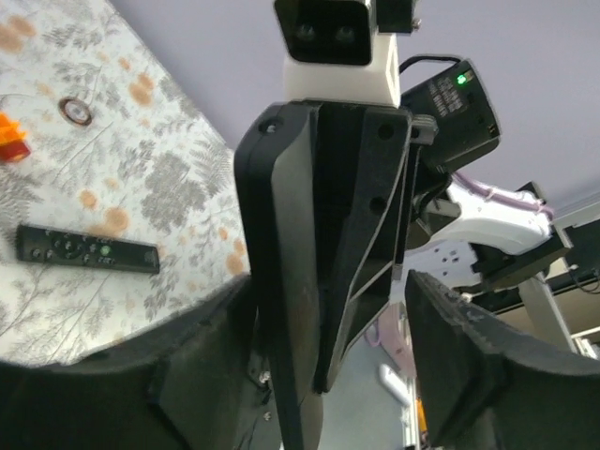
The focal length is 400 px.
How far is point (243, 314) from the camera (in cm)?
12.8
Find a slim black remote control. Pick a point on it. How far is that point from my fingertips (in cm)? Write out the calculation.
Where the fingertips would meet: at (335, 280), depth ≈ 14.9 cm
Slim black remote control: at (51, 246), depth ≈ 39.8 cm
Forward = object depth − fingertip depth = 39.8 − 14.9 = 24.9 cm
Right of the fingertips ≈ -28.7 cm
Down from the fingertips ≈ -0.2 cm
Distance = √(forward² + right² + down²) = √(24.9² + (-28.7)² + (-0.2)²) = 38.0 cm
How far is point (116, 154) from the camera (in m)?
0.54
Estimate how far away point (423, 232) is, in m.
0.33
